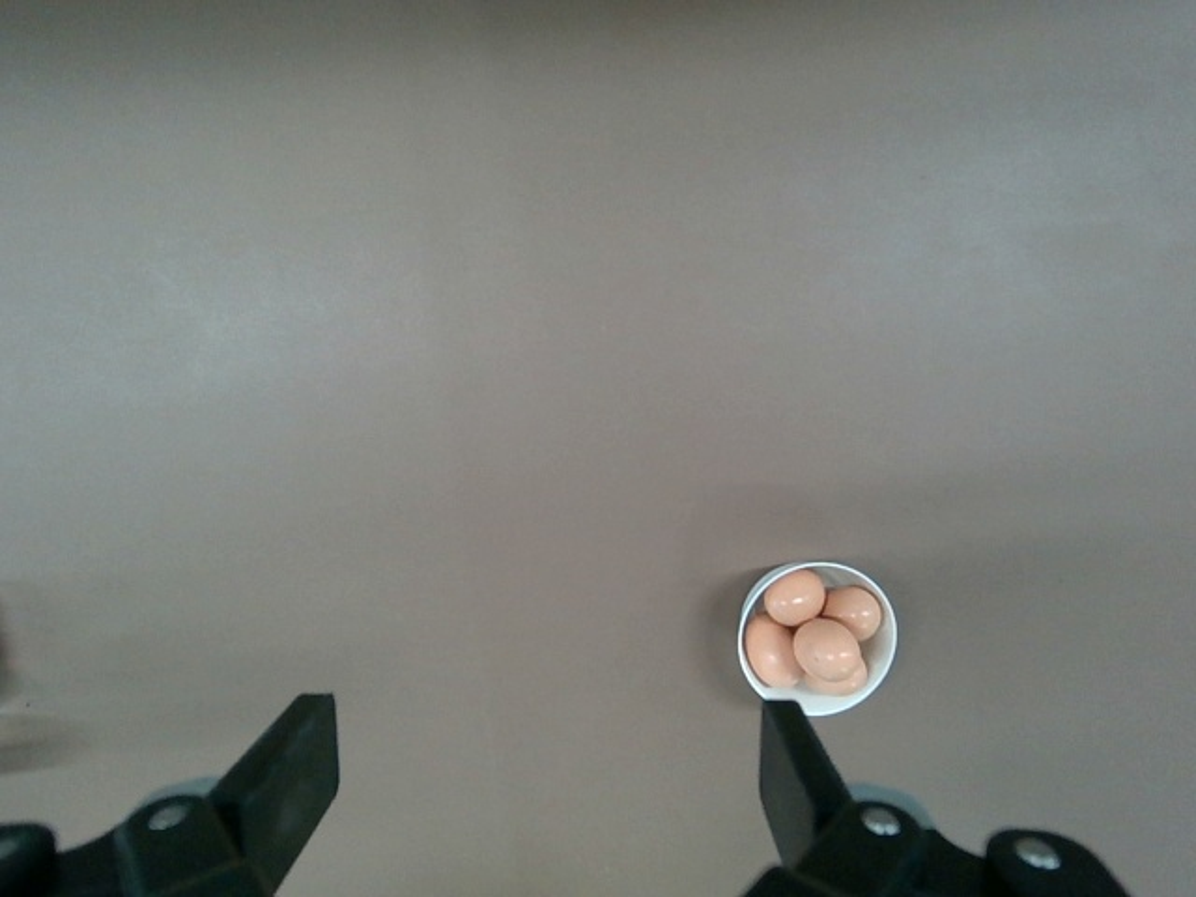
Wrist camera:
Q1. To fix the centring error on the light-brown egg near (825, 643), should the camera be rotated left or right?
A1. right

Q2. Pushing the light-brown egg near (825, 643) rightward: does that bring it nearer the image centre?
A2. no

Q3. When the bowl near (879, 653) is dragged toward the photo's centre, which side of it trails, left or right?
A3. right

